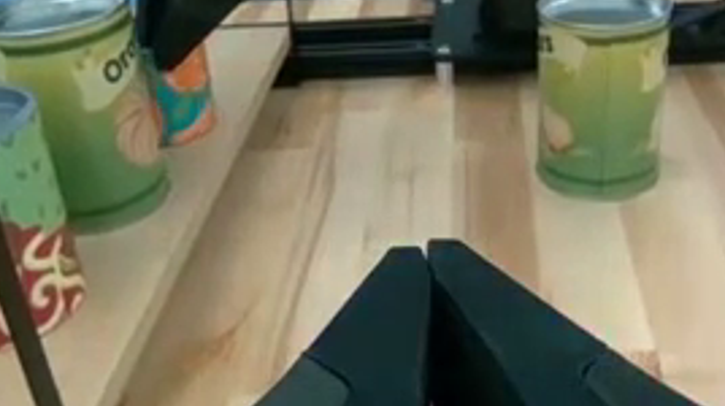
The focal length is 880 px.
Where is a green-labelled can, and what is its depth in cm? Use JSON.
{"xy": [604, 20], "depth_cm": 44.2}
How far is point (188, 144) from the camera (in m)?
0.47
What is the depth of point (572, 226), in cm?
45.0
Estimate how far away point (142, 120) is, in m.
0.41
